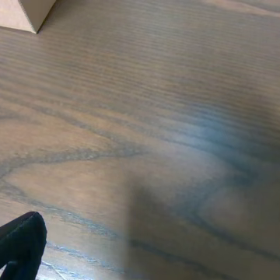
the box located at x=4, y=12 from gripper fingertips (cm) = 23.8
